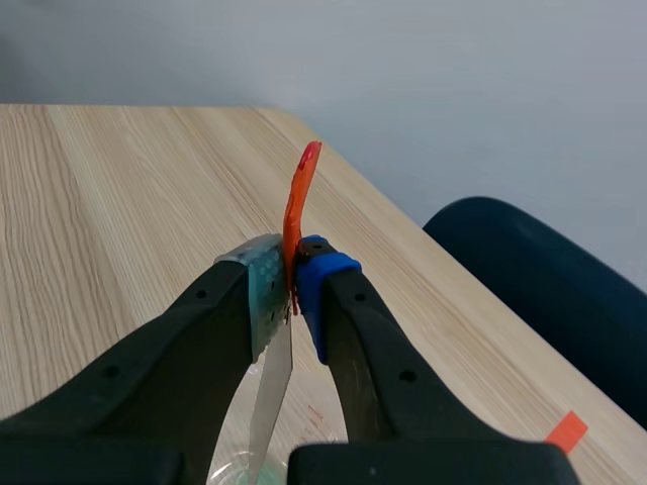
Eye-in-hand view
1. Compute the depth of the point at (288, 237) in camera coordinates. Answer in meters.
0.117 m
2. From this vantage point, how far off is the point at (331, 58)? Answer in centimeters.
68.6 cm
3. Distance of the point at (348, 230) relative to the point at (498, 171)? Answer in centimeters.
47.2 cm
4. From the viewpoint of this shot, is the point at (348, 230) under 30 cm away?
No
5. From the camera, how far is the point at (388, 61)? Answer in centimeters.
68.9 cm
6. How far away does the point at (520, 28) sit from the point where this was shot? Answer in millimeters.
649 mm
